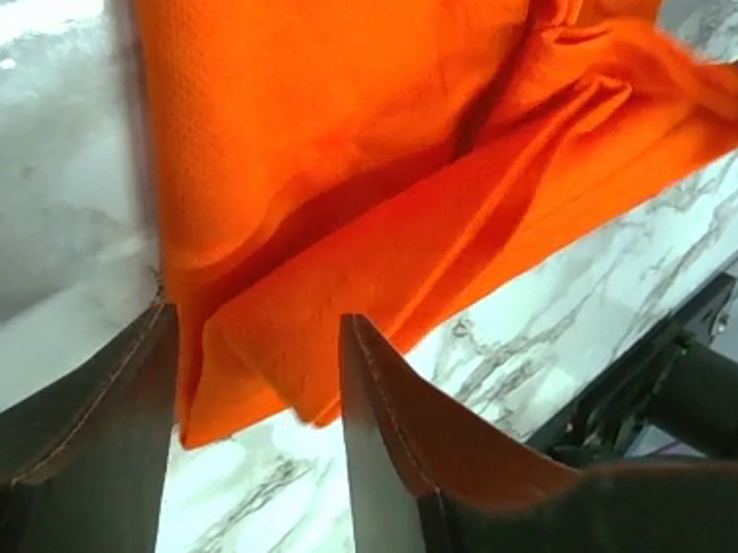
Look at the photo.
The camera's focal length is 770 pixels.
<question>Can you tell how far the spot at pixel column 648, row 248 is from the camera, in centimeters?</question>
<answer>42.1</answer>
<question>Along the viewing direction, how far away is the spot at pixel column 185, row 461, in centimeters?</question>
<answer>21.0</answer>
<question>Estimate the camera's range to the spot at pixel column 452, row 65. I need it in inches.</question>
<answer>7.8</answer>
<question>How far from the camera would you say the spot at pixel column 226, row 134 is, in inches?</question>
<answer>5.9</answer>
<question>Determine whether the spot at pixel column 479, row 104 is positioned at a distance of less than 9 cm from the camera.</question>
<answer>No.</answer>
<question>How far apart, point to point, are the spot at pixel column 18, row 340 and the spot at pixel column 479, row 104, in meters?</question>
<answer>0.132</answer>
